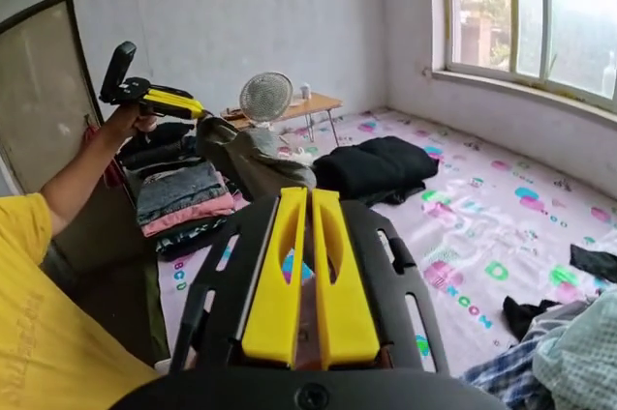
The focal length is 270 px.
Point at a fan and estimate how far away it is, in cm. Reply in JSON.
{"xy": [263, 99], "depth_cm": 117.3}
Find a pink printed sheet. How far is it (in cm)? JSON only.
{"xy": [496, 224], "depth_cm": 95.6}
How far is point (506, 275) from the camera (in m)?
0.746
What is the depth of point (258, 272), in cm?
7.7
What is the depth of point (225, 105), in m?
1.843
